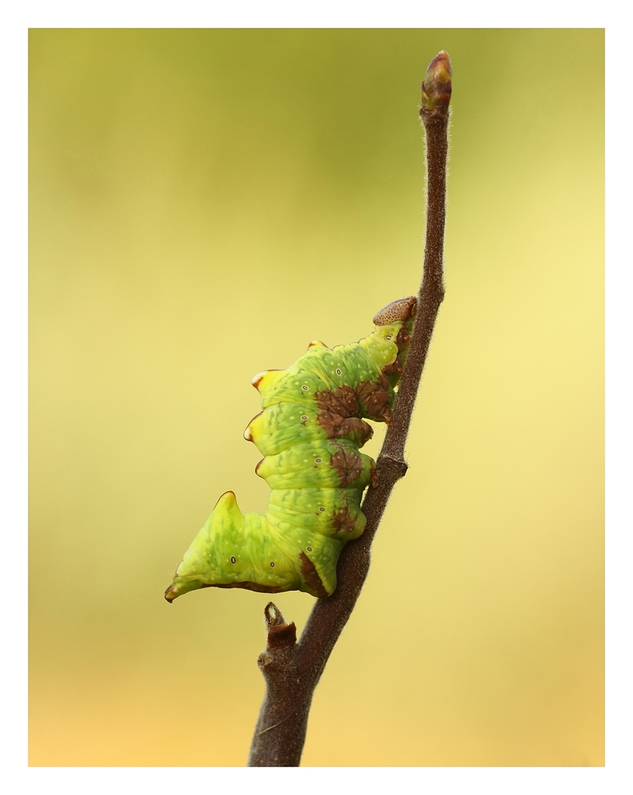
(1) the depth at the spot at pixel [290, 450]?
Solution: About 9.7cm
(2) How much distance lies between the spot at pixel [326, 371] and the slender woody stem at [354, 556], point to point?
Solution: About 1.9cm
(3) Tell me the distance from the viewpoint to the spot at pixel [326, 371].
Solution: About 10.0cm
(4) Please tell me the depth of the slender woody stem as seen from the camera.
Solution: About 8.9cm
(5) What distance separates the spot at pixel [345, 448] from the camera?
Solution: About 9.6cm
